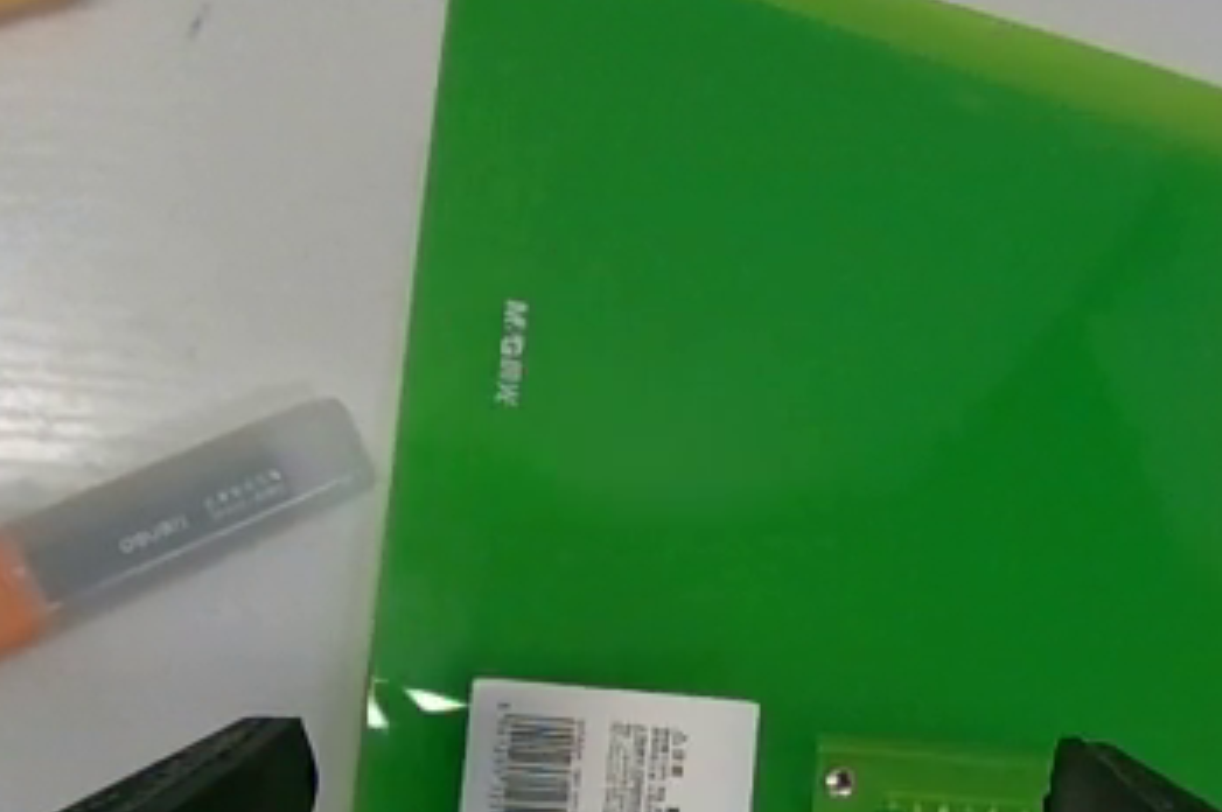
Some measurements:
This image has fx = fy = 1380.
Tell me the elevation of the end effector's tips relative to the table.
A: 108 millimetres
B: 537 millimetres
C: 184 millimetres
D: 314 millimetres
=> C: 184 millimetres
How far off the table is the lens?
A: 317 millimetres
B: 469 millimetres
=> A: 317 millimetres
